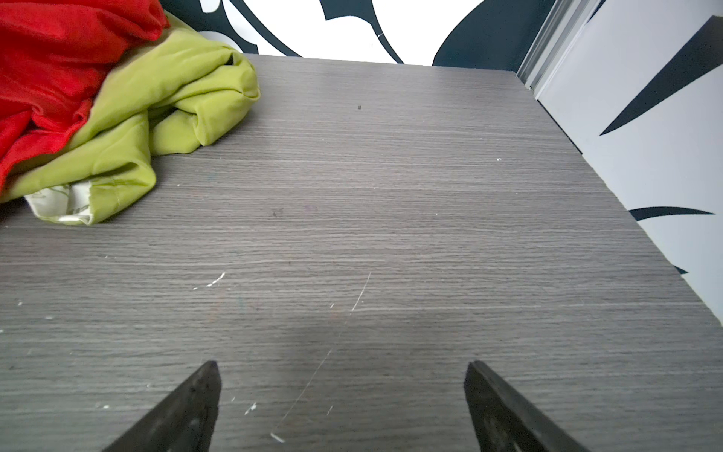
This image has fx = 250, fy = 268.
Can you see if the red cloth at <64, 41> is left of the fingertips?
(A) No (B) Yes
(B) Yes
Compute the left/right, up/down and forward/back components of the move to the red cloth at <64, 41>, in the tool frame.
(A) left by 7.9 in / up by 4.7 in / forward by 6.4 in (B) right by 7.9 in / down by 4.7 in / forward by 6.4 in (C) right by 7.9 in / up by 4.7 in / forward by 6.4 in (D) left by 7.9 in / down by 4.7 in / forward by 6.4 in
(A) left by 7.9 in / up by 4.7 in / forward by 6.4 in
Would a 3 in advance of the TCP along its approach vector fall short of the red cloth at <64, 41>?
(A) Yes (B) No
(A) Yes
